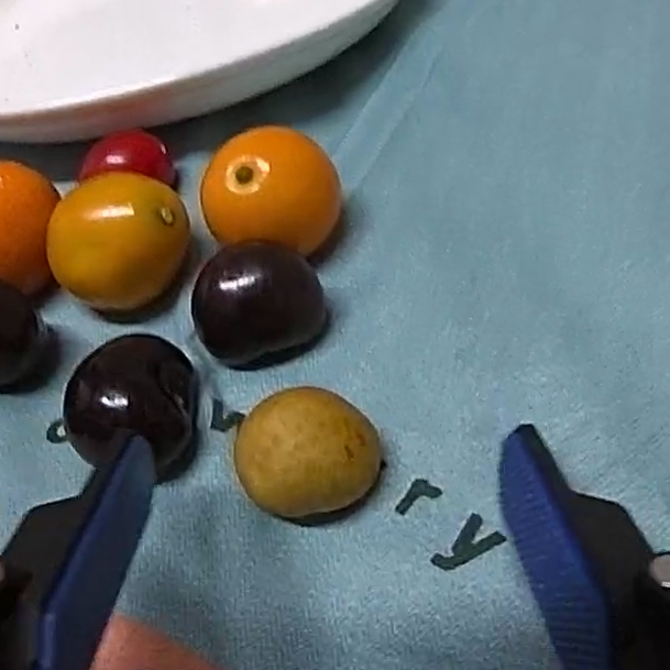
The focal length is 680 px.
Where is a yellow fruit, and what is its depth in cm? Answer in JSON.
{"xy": [304, 450], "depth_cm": 12.6}
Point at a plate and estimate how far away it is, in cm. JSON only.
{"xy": [77, 37], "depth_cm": 30.7}
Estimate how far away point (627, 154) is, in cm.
17.4
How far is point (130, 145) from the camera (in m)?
0.20
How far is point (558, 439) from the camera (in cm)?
12.9
